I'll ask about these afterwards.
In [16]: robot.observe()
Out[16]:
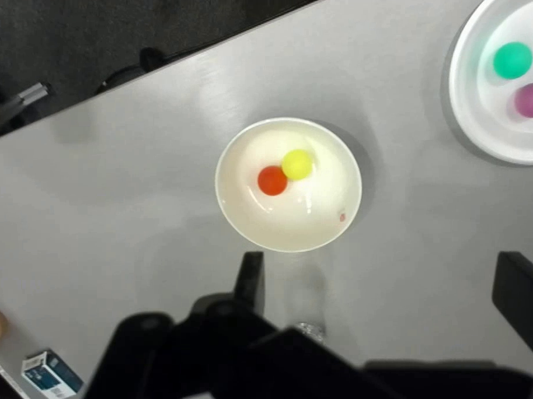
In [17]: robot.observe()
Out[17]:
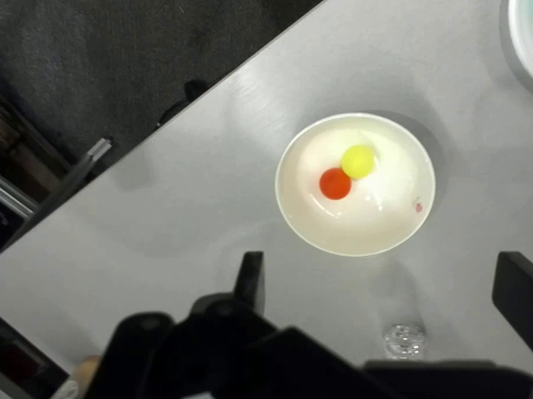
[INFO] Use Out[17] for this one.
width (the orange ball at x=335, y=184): 39 millimetres
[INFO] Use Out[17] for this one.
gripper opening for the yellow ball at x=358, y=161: 38 millimetres
